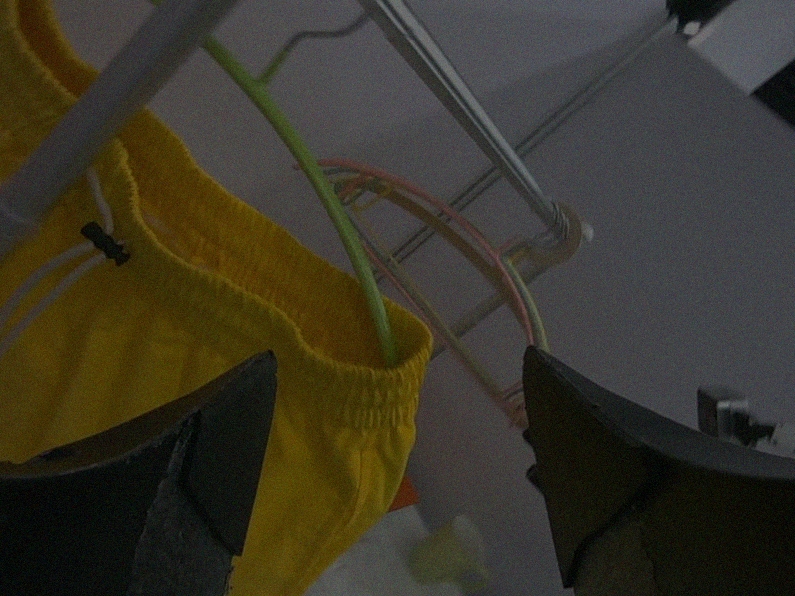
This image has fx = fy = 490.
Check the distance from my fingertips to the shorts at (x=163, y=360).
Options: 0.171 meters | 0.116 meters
0.171 meters
